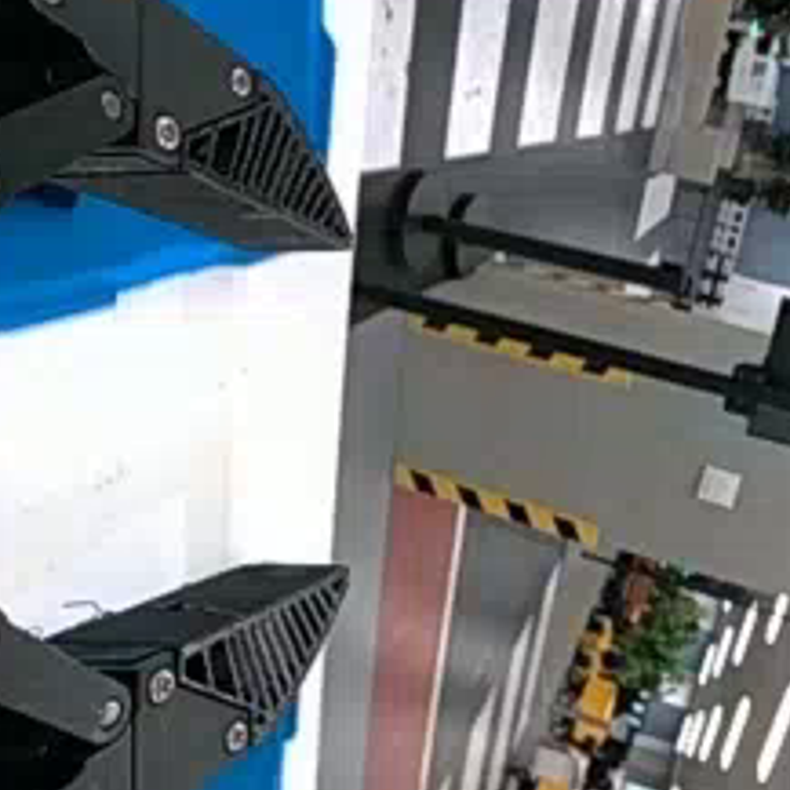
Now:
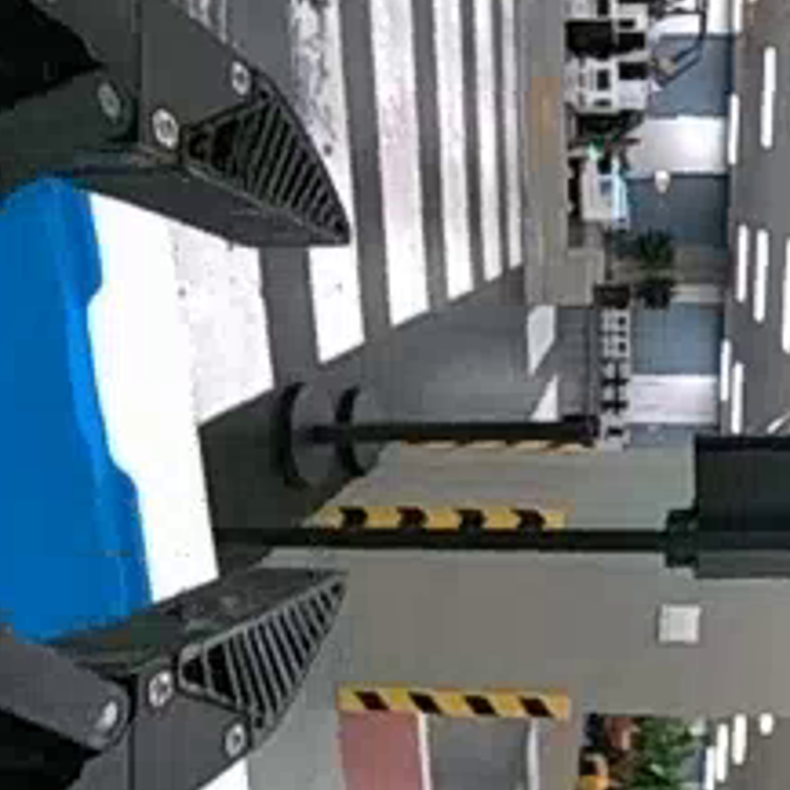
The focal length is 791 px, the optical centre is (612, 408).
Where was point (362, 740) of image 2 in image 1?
[406, 518]
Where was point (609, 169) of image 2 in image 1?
[767, 51]
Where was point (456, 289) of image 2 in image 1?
[586, 131]
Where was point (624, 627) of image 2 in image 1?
[666, 477]
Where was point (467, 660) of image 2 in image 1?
[516, 473]
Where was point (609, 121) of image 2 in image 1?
[780, 1]
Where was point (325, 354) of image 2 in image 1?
[451, 152]
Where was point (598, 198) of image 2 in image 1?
[748, 79]
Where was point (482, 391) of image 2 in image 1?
[587, 240]
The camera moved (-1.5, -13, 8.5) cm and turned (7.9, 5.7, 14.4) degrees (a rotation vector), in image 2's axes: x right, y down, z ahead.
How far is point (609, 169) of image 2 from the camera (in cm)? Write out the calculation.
In image 1: (767, 51)
Lens distortion: small
Corrected for the turn = (767, 51) rotated by (-7.9, -5.7, -14.4) degrees = (607, 161)
Disparity in y = 161 − 169 = -8 px, too small to triangulate
Depth by eye ≈ 983.6 cm
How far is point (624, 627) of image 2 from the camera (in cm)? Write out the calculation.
In image 1: (666, 477)
Lens distortion: small
Corrected for the turn = (666, 477) rotated by (-7.9, -5.7, -14.4) degrees = (618, 581)
Disparity in y = 581 − 627 = -46 px
Pixels from centre = 581 − 408 = 173 px
Depth = (focal length × move down − pixels from centre × move ahead) / disparity = (791 × (-13) − 173 × 8.5) / (-46) = (-10283 − 1470.5) / (-46) = -11753.5 / (-46) = 255.5 cm
